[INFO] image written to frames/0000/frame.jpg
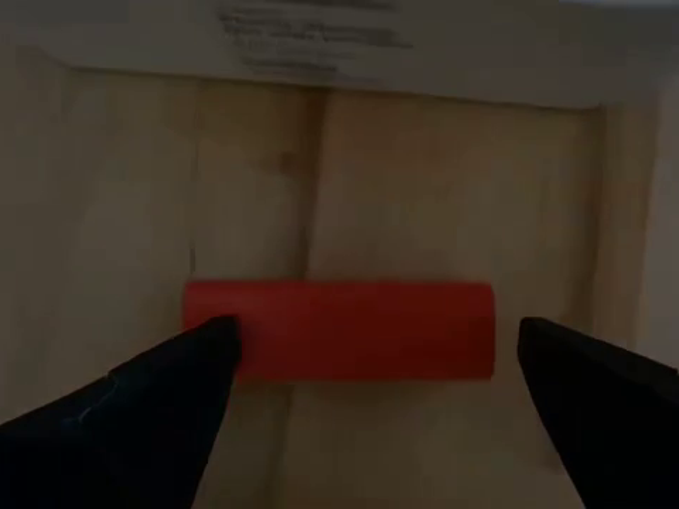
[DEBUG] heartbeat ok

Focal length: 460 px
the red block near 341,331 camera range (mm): 106
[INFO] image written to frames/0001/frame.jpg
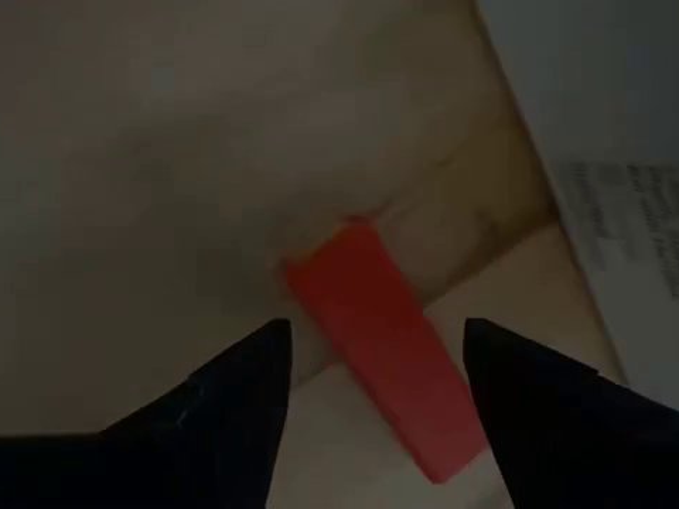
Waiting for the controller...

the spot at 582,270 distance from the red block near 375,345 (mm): 74
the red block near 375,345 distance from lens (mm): 125
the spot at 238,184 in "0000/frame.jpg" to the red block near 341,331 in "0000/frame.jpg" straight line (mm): 46
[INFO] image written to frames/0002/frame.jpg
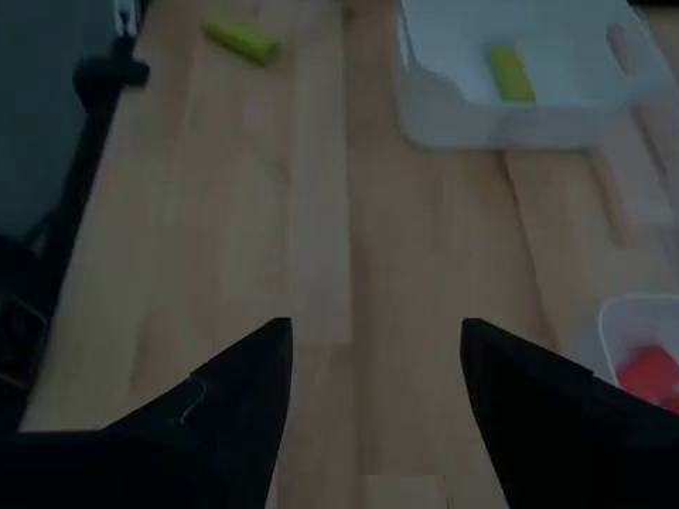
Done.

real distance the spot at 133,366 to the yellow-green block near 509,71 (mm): 404
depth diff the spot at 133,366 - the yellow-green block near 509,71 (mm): -148
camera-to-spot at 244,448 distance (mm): 68
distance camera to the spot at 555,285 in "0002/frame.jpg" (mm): 337
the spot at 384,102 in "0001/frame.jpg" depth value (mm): 121
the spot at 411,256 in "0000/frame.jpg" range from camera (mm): 117
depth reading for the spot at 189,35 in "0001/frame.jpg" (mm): 105
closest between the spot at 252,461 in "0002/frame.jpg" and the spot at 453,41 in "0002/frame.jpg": spot at 252,461 in "0002/frame.jpg"
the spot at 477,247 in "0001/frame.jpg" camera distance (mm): 137
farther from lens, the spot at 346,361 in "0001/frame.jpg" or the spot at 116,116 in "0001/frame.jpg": spot at 346,361 in "0001/frame.jpg"
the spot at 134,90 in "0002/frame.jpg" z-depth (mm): 399
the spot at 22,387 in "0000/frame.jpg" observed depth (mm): 115
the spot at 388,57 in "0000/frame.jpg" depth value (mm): 96
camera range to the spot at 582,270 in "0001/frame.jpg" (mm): 146
